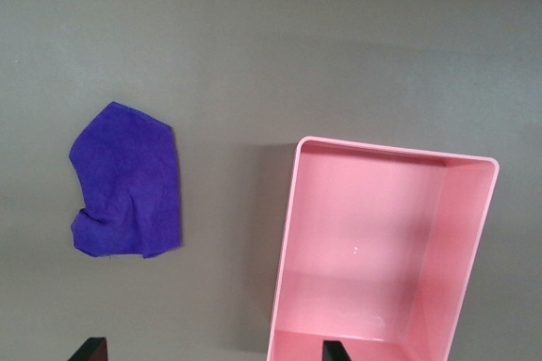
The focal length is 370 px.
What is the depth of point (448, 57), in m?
0.49
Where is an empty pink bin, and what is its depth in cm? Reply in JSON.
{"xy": [377, 260], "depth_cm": 56.2}
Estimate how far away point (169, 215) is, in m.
0.55
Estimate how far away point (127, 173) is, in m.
0.53
